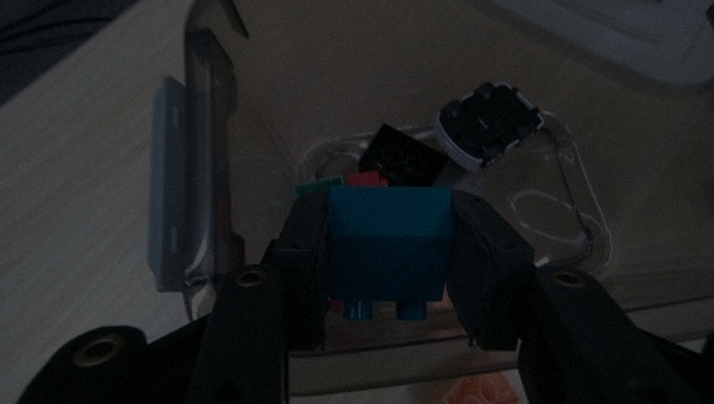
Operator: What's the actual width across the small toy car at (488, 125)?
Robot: ~1.6 inches
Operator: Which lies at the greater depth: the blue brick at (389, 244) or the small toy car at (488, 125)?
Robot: the small toy car
